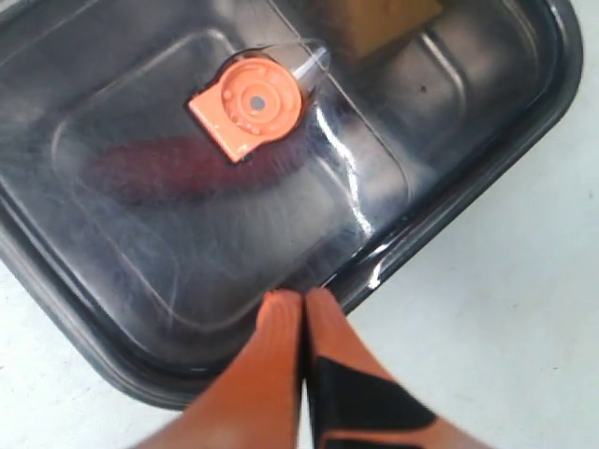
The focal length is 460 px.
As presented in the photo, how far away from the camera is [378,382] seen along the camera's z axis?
7.6 cm

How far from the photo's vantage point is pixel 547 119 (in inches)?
7.42

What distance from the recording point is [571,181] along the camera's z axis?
0.855ft

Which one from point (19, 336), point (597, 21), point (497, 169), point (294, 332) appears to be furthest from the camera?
point (597, 21)

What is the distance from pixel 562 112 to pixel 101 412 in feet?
0.77

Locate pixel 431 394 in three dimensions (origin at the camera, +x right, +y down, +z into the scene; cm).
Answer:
(6.6, 9.5, 23.0)

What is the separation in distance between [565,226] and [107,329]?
23.6 centimetres

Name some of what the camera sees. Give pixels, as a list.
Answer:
- red sausage (178, 168)

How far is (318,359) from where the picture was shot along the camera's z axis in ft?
0.28

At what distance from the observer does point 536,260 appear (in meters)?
0.25

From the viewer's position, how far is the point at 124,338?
14.9 cm

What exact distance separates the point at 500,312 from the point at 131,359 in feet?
0.61

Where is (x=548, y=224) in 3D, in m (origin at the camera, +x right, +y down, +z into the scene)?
(0.137, 0.011, 0.255)

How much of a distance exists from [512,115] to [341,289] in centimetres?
10.2

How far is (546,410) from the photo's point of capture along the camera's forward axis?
240 millimetres

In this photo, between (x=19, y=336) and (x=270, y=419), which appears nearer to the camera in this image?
(x=270, y=419)

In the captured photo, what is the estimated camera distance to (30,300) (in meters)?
0.20

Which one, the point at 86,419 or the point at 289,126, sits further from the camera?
the point at 86,419
